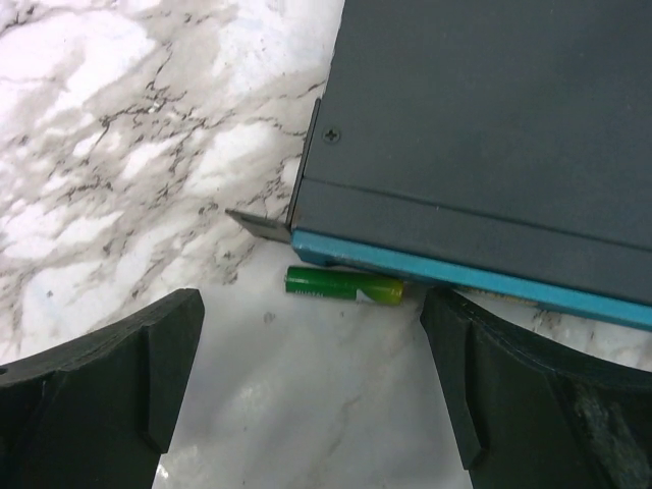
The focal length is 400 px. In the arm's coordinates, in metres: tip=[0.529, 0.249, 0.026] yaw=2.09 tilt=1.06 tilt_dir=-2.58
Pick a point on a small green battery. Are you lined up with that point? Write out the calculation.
Small green battery: at (318, 282)
Going straight down, the gripper lands at: (312, 299)
Error right in the image ≈ 0.003 m
Error up in the image ≈ 0.006 m
Image right, in the arm's axes = (cos(yaw), sin(yaw)) = (cos(2.09), sin(2.09)) = (-0.496, 0.868)
Image up, in the arm's axes = (-sin(yaw), cos(yaw)) = (-0.868, -0.496)
Move = error right · image right + error up · image up = 0.003 · (-0.496, 0.868) + 0.006 · (-0.868, -0.496) = (-0.007, 0.000) m
New position = tip + move = (0.529, 0.249) + (-0.007, 0.000) = (0.522, 0.249) m
Length of the move = √((-0.007)² + 0.000²) = 0.007 m
Lined up (within 0.02 m)? 0.007 < 0.02, so yes
